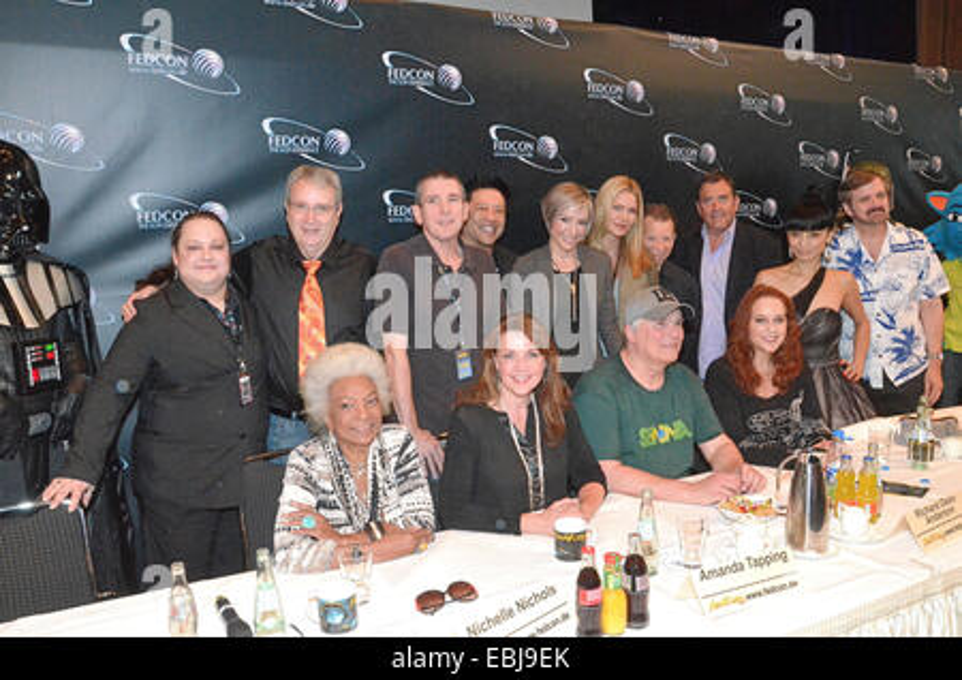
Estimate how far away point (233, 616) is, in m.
1.622
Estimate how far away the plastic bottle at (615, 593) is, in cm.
165.1
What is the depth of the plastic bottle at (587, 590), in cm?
162.3
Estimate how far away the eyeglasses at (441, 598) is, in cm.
174.9
